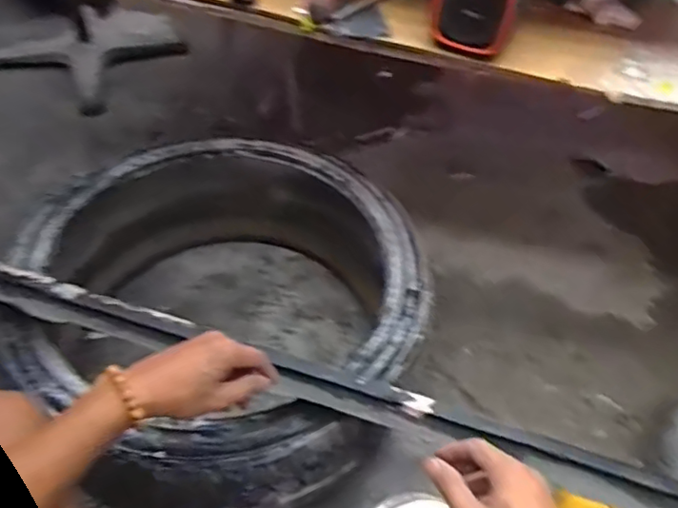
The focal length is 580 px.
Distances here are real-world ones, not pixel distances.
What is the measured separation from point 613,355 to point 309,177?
686 millimetres

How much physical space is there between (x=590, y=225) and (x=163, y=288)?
0.96 meters

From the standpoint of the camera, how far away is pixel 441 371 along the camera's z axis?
101.8 centimetres

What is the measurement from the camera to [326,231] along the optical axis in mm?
1146

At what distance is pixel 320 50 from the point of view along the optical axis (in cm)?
150.3

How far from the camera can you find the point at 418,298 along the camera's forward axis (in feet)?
2.75

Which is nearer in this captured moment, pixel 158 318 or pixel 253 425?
pixel 253 425

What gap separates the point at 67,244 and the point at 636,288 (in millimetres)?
1142

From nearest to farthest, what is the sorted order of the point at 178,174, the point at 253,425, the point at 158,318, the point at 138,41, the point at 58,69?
the point at 253,425 → the point at 158,318 → the point at 178,174 → the point at 58,69 → the point at 138,41

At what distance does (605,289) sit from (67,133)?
1.25 meters

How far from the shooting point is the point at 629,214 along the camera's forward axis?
1.32 m

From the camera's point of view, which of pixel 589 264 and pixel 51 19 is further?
pixel 51 19

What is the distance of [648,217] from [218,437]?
1086 mm

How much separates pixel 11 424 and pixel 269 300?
64.8cm

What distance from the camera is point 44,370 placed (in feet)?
2.40

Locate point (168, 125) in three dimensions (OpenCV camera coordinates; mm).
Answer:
(-444, -335, 1529)

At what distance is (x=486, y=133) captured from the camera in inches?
60.02

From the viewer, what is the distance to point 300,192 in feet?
3.59

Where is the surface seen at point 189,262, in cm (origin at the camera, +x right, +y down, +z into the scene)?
(-30.1, 1.7, 118.2)

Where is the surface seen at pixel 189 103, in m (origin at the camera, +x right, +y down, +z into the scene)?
(-0.387, -0.390, 1.519)

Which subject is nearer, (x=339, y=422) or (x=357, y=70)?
(x=339, y=422)

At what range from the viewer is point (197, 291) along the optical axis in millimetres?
1157

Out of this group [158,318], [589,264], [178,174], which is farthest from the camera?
[589,264]
